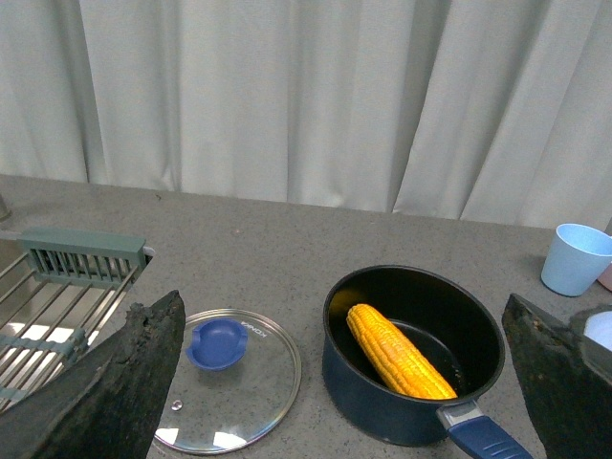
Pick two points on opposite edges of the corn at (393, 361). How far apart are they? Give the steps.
True size ≈ 4.3 cm
Endpoints: (379, 374), (413, 344)
Size in the image = √((413 − 379)² + (374 − 344)²) = 45 px
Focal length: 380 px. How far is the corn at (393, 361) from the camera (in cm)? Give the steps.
Depth = focal length × true size ÷ size in the image = 380 × 4.3 ÷ 45 = 36.3 cm
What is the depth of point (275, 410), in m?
0.368
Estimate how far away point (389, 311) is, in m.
0.456
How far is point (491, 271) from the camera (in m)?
0.583
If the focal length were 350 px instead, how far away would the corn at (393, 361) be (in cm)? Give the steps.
Depth = focal length × true size ÷ size in the image = 350 × 4.3 ÷ 45 = 33.4 cm
